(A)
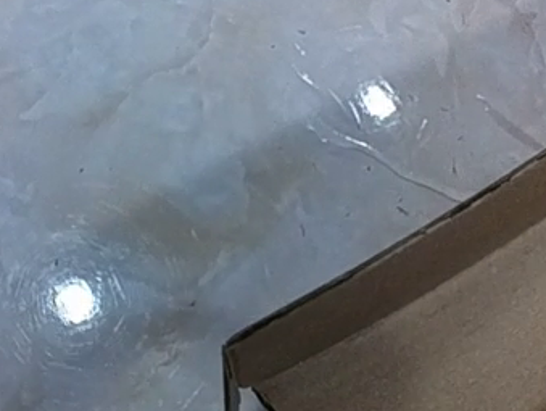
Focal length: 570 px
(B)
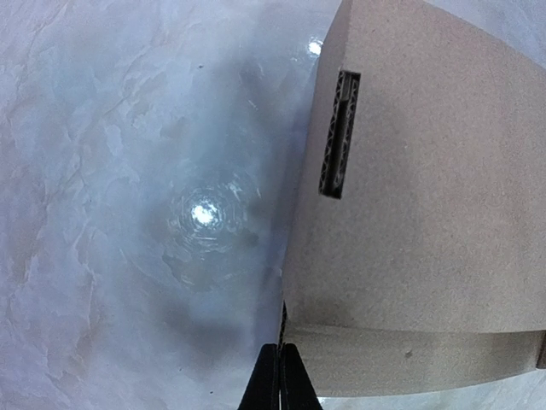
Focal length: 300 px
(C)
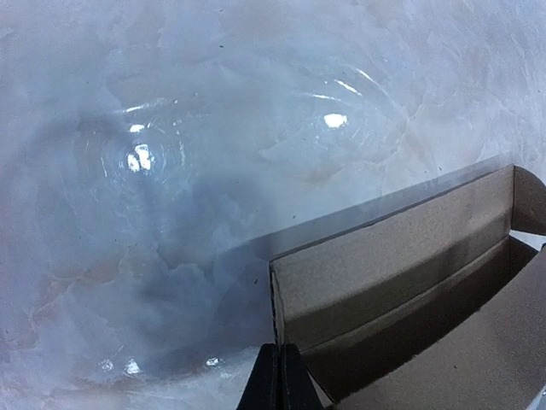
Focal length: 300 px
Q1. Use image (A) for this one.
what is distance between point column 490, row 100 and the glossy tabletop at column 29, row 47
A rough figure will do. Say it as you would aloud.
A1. seventeen centimetres

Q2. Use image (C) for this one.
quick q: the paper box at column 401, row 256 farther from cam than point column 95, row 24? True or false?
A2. true

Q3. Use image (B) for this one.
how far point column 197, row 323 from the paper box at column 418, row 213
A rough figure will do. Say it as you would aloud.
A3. ten centimetres

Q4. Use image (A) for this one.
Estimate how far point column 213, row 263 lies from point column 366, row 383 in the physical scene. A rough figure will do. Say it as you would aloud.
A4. six centimetres

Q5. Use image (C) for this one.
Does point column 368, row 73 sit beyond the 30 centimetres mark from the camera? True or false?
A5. false

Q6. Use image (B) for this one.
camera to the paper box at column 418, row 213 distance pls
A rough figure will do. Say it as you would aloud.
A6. seven centimetres

